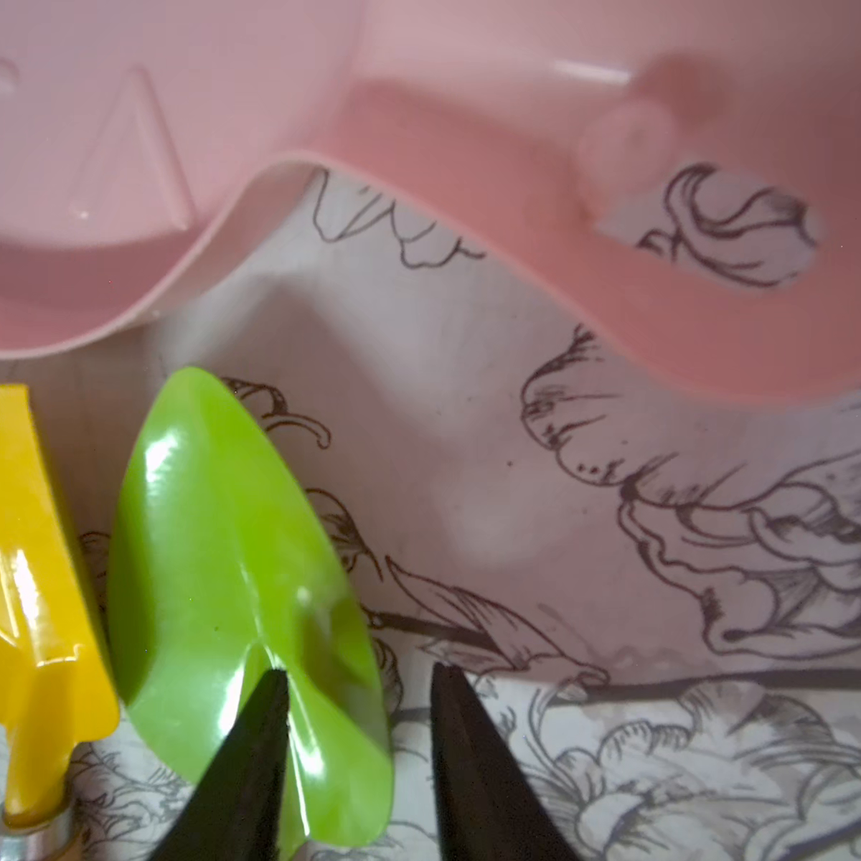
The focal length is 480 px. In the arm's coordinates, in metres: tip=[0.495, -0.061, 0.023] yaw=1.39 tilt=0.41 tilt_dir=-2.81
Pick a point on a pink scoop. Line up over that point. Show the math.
Pink scoop: at (130, 148)
Where the gripper would land: (366, 688)
Error right in the image ≈ -0.050 m
Error up in the image ≈ 0.102 m
Image right, in the arm's axes = (cos(yaw), sin(yaw)) = (cos(1.39), sin(1.39)) = (0.180, 0.984)
Image up, in the arm's axes = (-sin(yaw), cos(yaw)) = (-0.984, 0.180)
Move = error right · image right + error up · image up = -0.050 · (0.180, 0.984) + 0.102 · (-0.984, 0.180) = (-0.109, -0.031) m
Goal = tip + move = (0.495, -0.061) + (-0.109, -0.031) = (0.386, -0.092) m
Length of the move = √((-0.109)² + (-0.031)²) = 0.113 m
Already lined up (within 0.02 m)? 0.113 ≥ 0.02, so no
